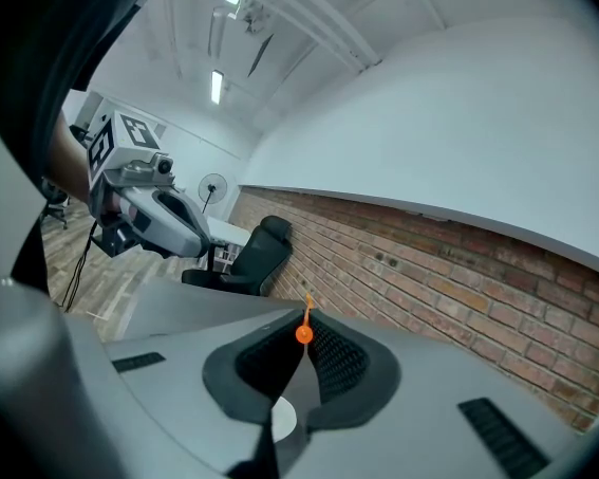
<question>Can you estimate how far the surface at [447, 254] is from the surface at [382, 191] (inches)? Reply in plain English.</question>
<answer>The surface at [382, 191] and the surface at [447, 254] sit about 13 in from each other.</answer>
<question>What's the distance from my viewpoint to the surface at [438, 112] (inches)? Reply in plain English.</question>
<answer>Looking through the camera, the surface at [438, 112] is about 16 in away.</answer>
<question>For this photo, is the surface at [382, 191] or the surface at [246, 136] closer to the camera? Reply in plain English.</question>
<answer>In the depth comparison of the surface at [382, 191] and the surface at [246, 136], the closer one is the surface at [382, 191].</answer>
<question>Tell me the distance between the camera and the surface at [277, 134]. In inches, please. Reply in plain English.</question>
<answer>The depth of the surface at [277, 134] is 94 in.</answer>
